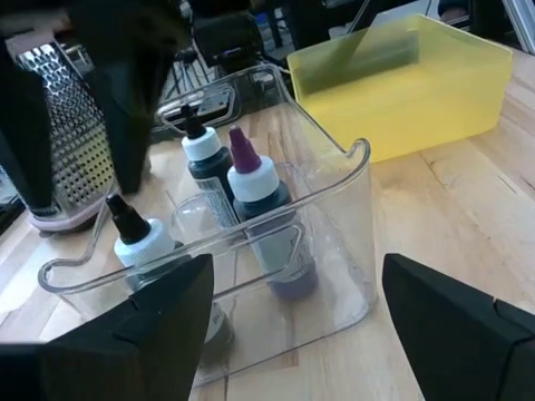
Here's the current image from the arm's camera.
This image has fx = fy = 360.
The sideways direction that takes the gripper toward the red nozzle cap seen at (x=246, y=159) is left.
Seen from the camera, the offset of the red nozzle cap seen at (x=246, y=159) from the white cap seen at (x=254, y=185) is 4 mm to the left, 14 mm up and 1 mm back.
